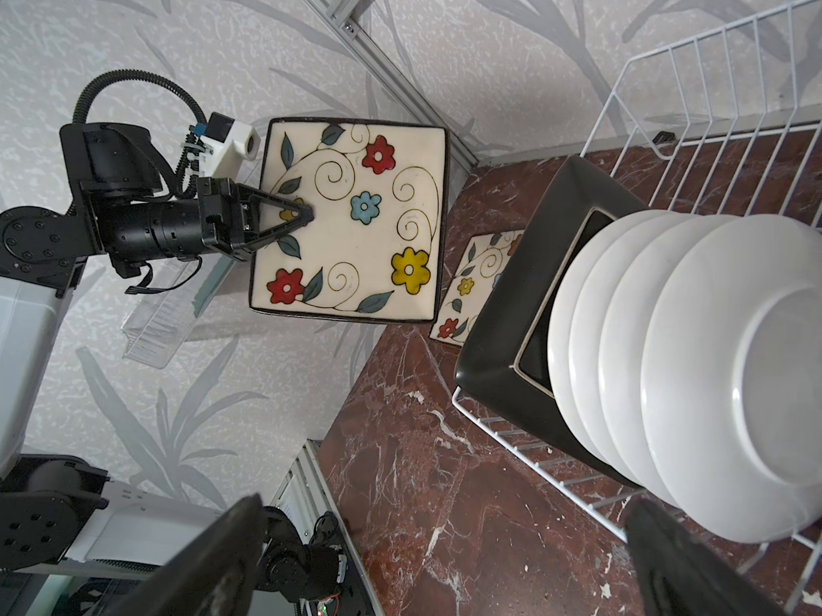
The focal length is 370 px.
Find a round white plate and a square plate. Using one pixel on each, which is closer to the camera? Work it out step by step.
Round white plate: pixel (762, 354), depth ≈ 21.0 cm
Square plate: pixel (357, 266), depth ≈ 41.5 cm
Compare the depths: 21.0 < 41.5
Closer to the camera: round white plate
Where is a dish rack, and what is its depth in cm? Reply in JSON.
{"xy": [715, 70], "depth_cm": 43.3}
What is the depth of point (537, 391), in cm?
27.9
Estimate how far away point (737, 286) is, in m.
0.215
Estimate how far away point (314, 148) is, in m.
0.426
